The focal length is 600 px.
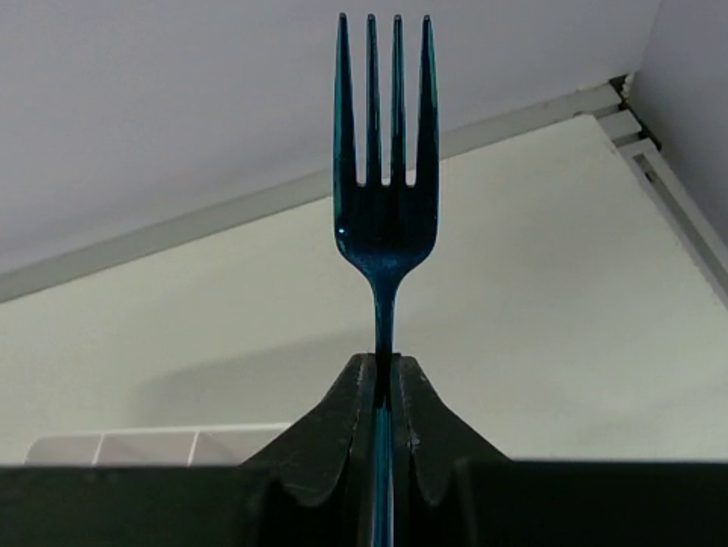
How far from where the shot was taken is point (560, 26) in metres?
0.385

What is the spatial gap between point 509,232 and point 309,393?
157 mm

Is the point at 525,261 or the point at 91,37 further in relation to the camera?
the point at 525,261

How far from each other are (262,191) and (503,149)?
0.168 m

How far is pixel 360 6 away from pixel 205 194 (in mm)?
165

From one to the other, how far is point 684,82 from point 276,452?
0.415 m

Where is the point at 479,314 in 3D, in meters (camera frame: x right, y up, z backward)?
(0.067, -0.024, -0.347)

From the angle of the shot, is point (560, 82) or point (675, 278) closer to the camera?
point (675, 278)

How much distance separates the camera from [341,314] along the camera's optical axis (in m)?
0.358

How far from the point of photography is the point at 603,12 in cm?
38.6

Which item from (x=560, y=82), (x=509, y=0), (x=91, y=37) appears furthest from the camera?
(x=560, y=82)

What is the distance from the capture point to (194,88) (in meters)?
0.344

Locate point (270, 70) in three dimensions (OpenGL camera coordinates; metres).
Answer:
(-0.054, 0.117, -0.349)

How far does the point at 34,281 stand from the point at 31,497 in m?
0.422

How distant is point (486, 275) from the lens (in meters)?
0.359

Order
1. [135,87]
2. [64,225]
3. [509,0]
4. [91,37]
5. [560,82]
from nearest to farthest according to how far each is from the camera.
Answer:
1. [91,37]
2. [135,87]
3. [509,0]
4. [64,225]
5. [560,82]

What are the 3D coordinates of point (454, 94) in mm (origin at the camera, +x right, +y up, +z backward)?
(62, 122, -409)

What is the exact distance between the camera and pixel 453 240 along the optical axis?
14.75 inches

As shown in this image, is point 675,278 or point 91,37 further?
point 675,278

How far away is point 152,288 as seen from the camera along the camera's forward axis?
38.5 cm

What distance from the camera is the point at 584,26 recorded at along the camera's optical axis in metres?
0.391

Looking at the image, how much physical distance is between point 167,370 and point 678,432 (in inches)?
11.24

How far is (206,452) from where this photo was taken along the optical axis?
0.214 meters
